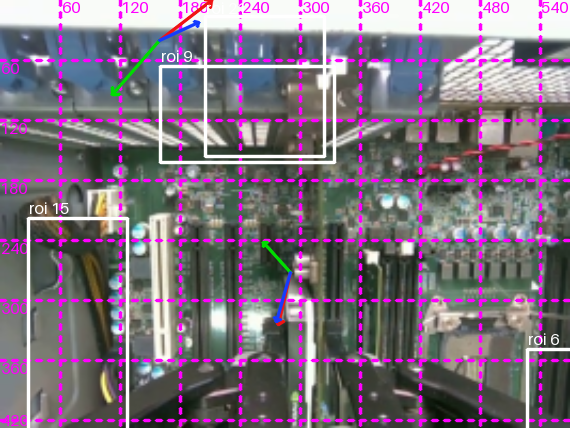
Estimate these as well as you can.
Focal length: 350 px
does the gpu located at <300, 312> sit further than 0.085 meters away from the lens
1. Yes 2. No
1. Yes
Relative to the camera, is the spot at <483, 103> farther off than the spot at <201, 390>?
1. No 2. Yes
2. Yes
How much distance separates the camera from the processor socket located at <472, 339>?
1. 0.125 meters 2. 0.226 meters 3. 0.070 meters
2. 0.226 meters
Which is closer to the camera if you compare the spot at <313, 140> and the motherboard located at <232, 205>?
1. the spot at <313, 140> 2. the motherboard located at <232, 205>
1. the spot at <313, 140>
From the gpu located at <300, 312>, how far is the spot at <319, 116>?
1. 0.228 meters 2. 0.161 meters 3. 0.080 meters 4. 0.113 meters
3. 0.080 meters
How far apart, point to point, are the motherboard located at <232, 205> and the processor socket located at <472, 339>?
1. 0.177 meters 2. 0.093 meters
1. 0.177 meters
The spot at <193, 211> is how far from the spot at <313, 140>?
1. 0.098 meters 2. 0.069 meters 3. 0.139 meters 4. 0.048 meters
1. 0.098 meters
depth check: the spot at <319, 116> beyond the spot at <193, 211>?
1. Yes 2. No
2. No
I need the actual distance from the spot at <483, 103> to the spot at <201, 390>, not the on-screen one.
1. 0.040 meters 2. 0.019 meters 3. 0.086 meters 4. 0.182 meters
4. 0.182 meters
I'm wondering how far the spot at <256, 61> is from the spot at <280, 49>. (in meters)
0.013 meters
